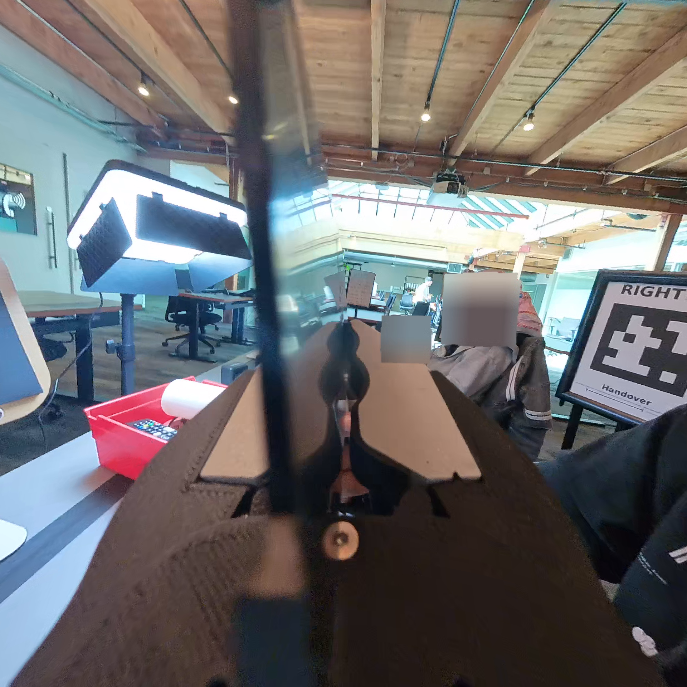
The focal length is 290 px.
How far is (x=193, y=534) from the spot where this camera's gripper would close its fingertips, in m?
0.105

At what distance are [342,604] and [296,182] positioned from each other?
0.265ft

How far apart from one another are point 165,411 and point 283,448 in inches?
23.64

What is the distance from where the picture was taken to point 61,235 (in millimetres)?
4270

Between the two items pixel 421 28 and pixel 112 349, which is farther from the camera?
pixel 421 28

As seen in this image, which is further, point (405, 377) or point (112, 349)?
point (112, 349)

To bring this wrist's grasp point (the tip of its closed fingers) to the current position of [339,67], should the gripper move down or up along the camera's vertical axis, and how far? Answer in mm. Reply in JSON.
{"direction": "up", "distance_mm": 3067}

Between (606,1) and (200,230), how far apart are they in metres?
3.744

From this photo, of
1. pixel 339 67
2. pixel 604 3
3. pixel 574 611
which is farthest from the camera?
pixel 339 67

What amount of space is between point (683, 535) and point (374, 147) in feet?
17.047

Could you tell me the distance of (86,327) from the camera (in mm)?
1707

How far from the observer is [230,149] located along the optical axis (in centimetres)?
491.7

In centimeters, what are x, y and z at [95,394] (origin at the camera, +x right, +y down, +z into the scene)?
(-192.1, 39.3, 223.5)

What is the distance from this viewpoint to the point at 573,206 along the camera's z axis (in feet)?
15.152

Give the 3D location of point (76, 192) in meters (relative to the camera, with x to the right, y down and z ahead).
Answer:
(-4.059, -2.292, 4.380)

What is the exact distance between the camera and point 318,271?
0.301 ft

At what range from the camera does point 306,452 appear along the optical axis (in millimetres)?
69

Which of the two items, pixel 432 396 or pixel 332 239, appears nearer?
pixel 432 396

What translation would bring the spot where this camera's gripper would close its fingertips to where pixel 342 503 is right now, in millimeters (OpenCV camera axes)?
(0, 108, 33)

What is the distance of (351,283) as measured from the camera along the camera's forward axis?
2657mm

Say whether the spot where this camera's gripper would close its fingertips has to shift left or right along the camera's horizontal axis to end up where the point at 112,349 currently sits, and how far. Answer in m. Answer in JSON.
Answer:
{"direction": "left", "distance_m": 0.528}

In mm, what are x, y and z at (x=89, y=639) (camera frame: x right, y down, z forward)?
(-35, 41, 40)

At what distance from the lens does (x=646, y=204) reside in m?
4.311

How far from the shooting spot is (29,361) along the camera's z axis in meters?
0.369

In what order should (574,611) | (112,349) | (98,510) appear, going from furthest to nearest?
1. (112,349)
2. (98,510)
3. (574,611)

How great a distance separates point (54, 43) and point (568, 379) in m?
5.828

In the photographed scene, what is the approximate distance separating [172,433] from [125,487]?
0.094 meters
